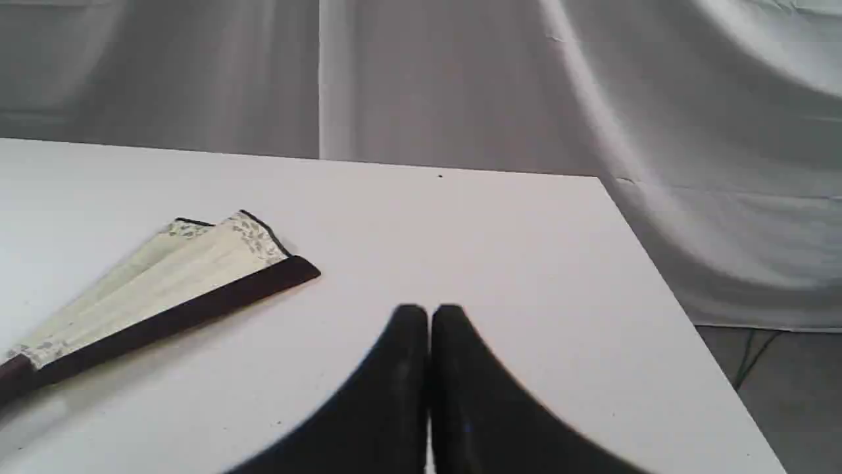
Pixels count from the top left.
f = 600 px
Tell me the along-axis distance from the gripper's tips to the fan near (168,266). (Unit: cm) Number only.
32.2

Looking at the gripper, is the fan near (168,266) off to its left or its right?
left

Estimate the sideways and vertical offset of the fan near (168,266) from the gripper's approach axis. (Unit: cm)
left by 19.7 / down by 13.6

